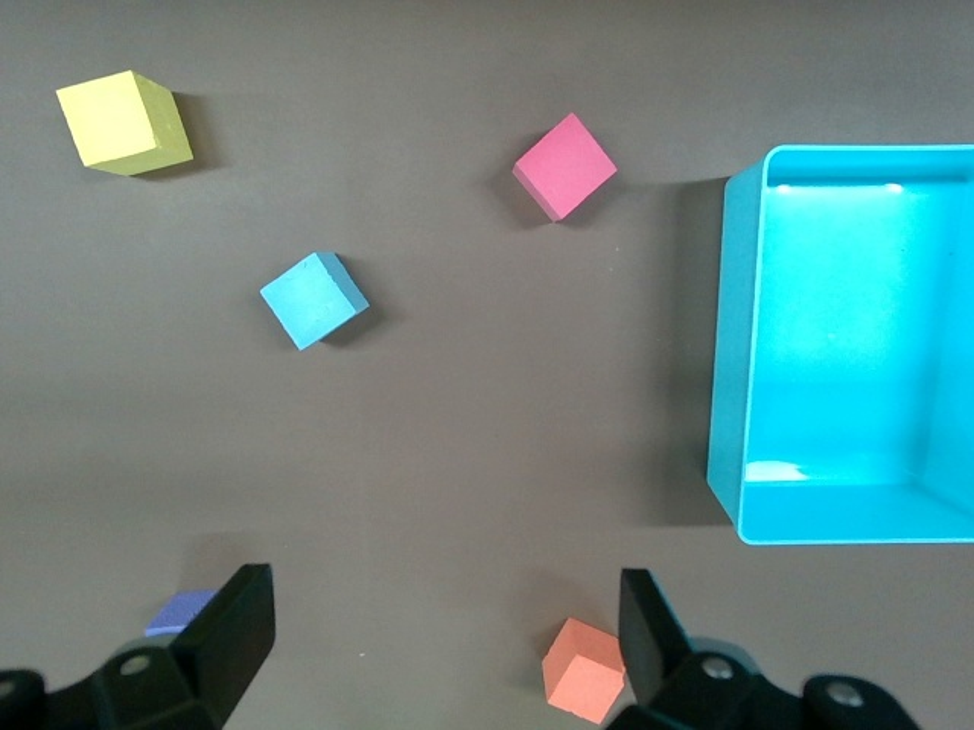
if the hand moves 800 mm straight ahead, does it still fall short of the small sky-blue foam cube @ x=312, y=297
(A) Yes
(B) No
(B)
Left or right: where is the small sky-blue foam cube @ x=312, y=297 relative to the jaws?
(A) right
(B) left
(B)
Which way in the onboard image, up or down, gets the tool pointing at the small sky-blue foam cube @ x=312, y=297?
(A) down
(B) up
(B)
